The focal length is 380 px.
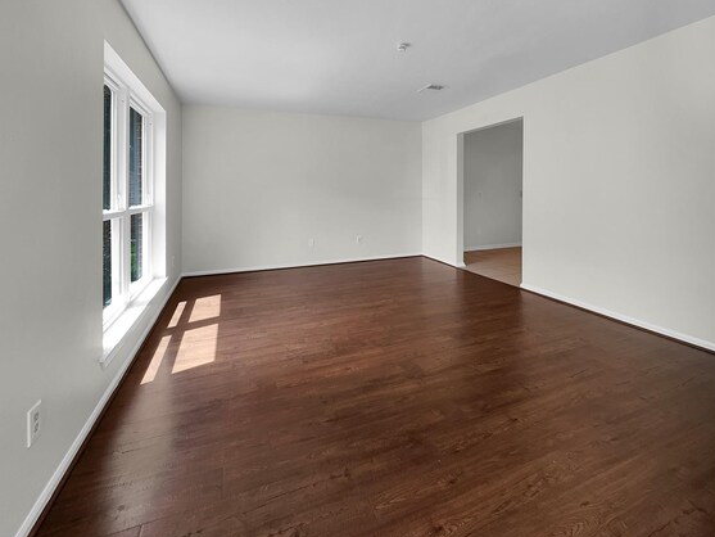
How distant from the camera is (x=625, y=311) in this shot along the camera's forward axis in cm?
358

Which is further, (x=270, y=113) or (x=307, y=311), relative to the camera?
(x=270, y=113)

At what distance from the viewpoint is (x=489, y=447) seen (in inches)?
71.4

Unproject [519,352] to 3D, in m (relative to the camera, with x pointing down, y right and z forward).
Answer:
(0.64, 1.22, 2.89)

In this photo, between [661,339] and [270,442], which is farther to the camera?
[661,339]

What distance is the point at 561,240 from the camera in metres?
4.22

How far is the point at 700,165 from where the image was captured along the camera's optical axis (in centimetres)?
293

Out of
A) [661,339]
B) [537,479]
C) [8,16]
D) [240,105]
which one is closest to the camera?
[8,16]

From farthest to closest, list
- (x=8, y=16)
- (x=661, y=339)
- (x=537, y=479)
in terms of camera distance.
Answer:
(x=661, y=339)
(x=537, y=479)
(x=8, y=16)

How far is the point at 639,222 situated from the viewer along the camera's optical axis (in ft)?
11.2

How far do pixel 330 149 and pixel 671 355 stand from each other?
5.29m

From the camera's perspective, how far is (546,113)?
169 inches

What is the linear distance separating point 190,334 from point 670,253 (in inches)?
163

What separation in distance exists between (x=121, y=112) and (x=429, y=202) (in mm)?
5100

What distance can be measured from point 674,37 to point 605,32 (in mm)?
525

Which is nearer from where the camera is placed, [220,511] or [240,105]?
[220,511]

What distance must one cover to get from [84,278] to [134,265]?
211cm

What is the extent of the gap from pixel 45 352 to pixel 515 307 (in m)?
3.85

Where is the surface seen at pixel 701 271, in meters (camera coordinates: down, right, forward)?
(0.02, 2.70, 2.98)

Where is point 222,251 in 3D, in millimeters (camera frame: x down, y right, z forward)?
(-272, -2104, 5965)

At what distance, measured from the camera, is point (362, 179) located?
6.76 metres

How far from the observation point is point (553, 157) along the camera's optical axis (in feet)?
13.8

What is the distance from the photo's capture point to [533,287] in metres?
4.66
